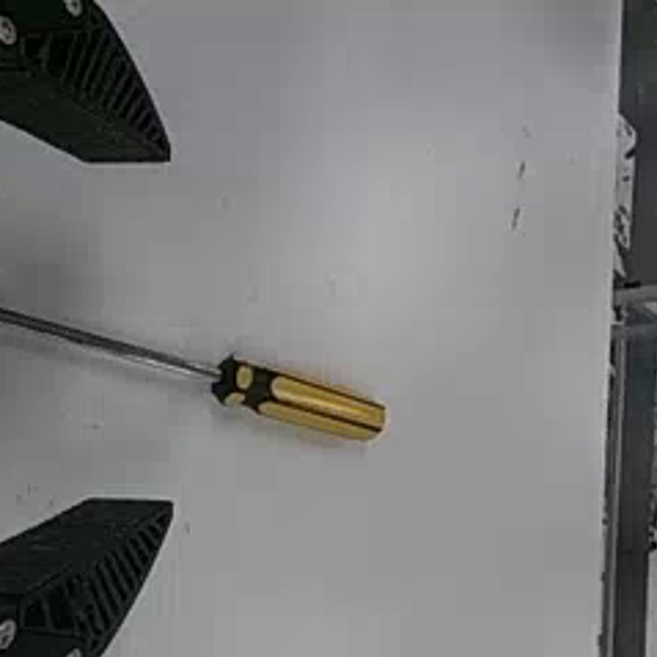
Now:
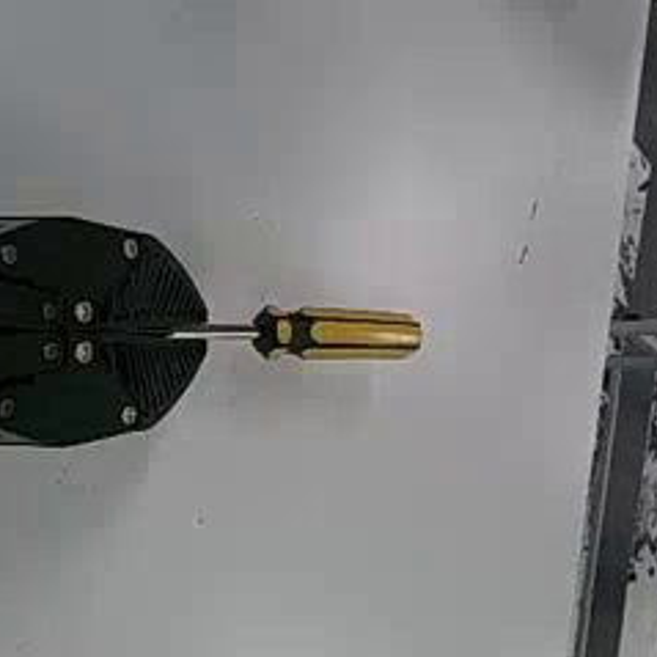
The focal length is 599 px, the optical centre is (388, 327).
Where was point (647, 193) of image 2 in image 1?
[634, 160]
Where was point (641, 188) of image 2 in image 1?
[628, 155]
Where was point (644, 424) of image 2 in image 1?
[652, 391]
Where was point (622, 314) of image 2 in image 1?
[621, 284]
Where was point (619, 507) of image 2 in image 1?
[635, 477]
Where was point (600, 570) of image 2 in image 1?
[620, 539]
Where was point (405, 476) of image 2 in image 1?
[410, 460]
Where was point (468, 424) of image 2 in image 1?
[473, 400]
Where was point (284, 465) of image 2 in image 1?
[276, 459]
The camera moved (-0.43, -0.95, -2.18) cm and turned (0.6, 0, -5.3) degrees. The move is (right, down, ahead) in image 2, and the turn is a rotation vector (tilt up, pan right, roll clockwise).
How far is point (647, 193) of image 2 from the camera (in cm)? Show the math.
Same point in image 1: (634, 160)
Lens distortion: small
Corrected for the turn = (634, 160) rotated by (-0.6, 0, 5.3) degrees = (647, 190)
Shift in y = 190 - 193 = -3 px, too small to triangulate
Depth ~ 252.1 cm
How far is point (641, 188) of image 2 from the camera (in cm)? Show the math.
Same point in image 1: (628, 155)
Lens distortion: small
Corrected for the turn = (628, 155) rotated by (-0.6, 0, 5.3) degrees = (642, 185)
Shift in y = 185 - 188 = -3 px, too small to triangulate
Depth ~ 247.6 cm
